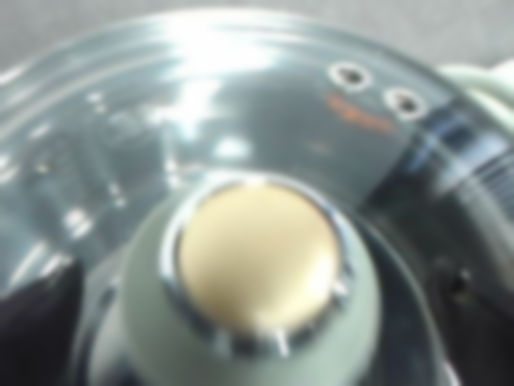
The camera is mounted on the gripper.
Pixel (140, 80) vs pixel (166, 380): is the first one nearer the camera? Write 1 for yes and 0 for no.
0
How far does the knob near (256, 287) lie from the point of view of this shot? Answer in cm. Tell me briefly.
Close to 14.3 cm.
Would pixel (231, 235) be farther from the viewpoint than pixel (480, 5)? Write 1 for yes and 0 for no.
0
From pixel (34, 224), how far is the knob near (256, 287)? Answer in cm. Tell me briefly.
Looks like 13.1 cm.
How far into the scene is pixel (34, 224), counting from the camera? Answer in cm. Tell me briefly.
I'd say 24.0 cm.
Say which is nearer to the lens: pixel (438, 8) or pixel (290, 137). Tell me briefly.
Pixel (290, 137) is closest.
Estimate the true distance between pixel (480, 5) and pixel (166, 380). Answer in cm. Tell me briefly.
Just about 40.7 cm.
